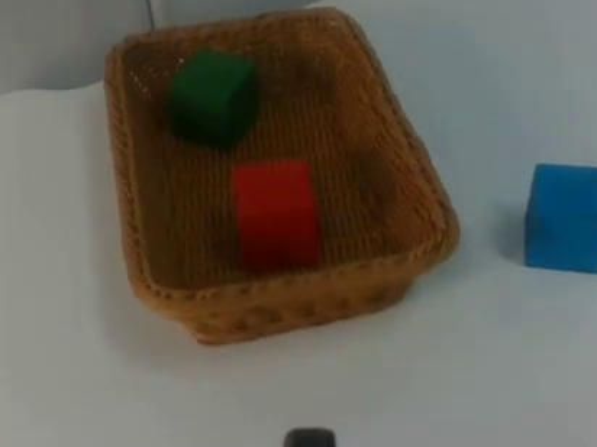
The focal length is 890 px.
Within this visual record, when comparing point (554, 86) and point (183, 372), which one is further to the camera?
point (554, 86)

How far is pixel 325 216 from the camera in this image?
610mm

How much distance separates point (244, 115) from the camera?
0.663m

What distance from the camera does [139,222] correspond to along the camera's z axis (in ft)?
1.751

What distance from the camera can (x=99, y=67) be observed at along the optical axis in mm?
780

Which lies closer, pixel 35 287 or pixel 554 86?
pixel 35 287

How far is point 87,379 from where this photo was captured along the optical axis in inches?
20.86

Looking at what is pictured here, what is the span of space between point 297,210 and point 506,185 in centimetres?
18.1

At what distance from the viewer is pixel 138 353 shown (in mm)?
543

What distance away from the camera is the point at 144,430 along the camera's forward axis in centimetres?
50.3

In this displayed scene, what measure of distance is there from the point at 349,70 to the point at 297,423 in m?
0.285

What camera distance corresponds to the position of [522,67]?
747 millimetres

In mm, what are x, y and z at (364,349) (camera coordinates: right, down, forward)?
(40, 77, 540)

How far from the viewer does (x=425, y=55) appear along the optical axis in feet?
2.512

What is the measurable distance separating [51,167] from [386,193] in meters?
0.260

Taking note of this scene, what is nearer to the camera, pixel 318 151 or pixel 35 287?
pixel 35 287

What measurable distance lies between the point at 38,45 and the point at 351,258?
340 mm

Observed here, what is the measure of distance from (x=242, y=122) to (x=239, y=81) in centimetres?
3.6

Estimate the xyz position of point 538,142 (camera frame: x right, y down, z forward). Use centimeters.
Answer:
(18.0, -6.1, 67.6)

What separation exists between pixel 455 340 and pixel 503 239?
0.314 feet

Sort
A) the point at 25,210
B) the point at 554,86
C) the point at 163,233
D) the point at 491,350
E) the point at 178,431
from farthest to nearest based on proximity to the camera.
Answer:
1. the point at 554,86
2. the point at 25,210
3. the point at 163,233
4. the point at 491,350
5. the point at 178,431

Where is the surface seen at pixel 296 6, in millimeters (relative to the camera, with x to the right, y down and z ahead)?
(-2, -210, 865)

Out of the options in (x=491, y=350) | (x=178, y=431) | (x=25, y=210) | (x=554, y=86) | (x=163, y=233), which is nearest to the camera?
(x=178, y=431)
